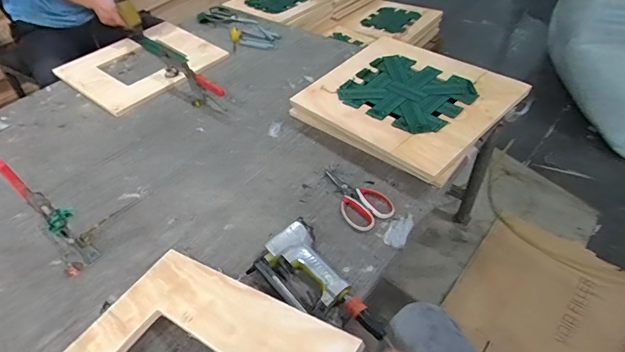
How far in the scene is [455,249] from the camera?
1.29 meters

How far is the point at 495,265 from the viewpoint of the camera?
1.24 meters

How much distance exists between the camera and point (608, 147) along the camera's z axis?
1.48 metres

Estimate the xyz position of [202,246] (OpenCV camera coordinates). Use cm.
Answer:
(-21.7, 13.8, 76.2)

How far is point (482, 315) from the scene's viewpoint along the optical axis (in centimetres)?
111.9

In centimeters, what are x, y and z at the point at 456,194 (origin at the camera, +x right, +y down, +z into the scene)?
(51.2, 6.5, 137.5)

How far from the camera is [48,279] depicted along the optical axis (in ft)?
2.42

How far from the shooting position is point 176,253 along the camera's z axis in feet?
2.40

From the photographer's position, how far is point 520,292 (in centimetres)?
117.5

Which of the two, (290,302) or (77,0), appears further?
(77,0)

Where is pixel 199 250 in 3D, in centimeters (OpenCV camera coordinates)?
(-22.0, 14.4, 75.6)

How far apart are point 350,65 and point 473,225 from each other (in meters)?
0.72

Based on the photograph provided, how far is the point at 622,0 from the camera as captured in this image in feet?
4.70

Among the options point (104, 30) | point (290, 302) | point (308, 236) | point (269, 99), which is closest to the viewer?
point (290, 302)

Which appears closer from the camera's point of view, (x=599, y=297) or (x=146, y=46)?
(x=599, y=297)

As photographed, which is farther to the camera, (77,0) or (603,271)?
(77,0)

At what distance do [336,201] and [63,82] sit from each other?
3.277 feet

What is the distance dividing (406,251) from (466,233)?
22.4 centimetres

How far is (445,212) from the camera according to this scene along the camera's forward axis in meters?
1.42

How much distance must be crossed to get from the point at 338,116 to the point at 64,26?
121.9cm

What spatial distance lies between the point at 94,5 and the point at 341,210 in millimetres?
1180

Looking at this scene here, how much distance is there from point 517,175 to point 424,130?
2.694 ft

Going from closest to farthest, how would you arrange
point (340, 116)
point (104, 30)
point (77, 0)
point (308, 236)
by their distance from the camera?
1. point (308, 236)
2. point (340, 116)
3. point (77, 0)
4. point (104, 30)
